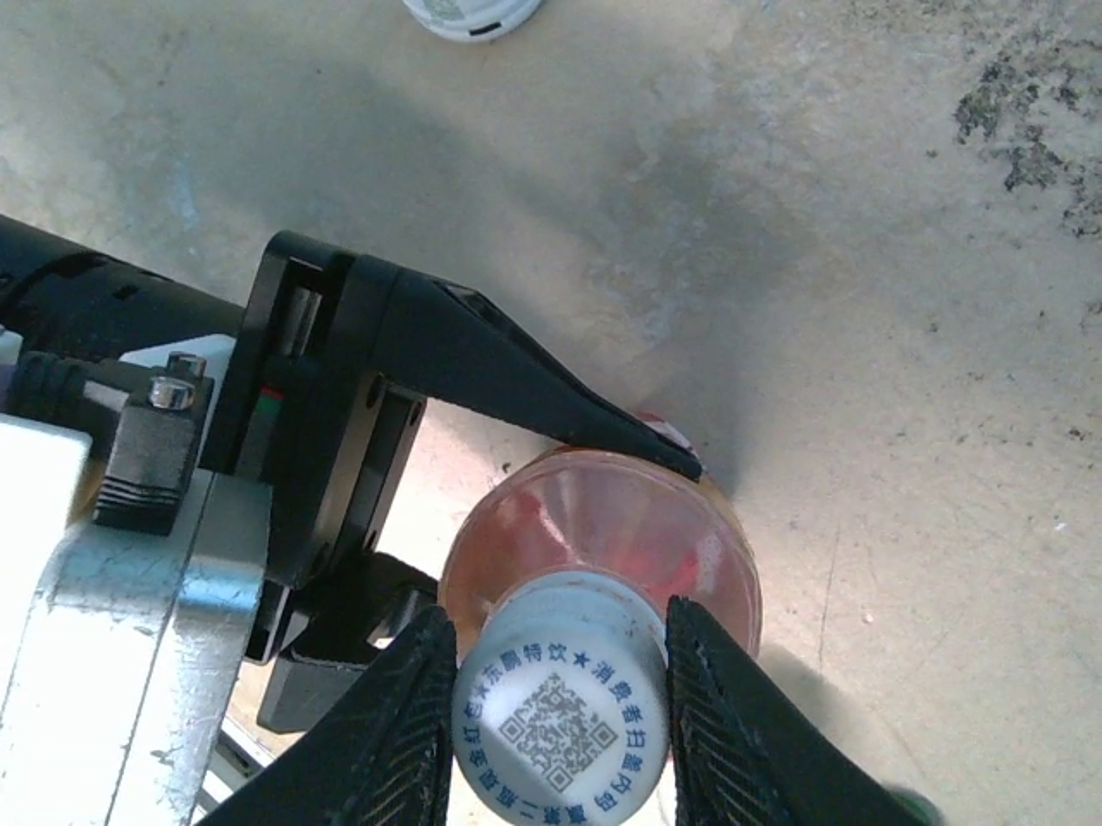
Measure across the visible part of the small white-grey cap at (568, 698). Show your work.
True size ~ 2.8 cm
Edge pixels: (453, 698), (665, 698)
Size in the image = 665 - 453 = 212 px
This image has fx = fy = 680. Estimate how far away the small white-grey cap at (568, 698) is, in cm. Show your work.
Distance from the camera = focal length * true size / size in the image = 680 * 2.8 / 212 = 9.0 cm
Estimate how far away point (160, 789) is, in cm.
8.3
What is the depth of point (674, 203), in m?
0.267
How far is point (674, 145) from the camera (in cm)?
26.7
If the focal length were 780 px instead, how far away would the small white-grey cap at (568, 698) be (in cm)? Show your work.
Distance from the camera = focal length * true size / size in the image = 780 * 2.8 / 212 = 10.3 cm
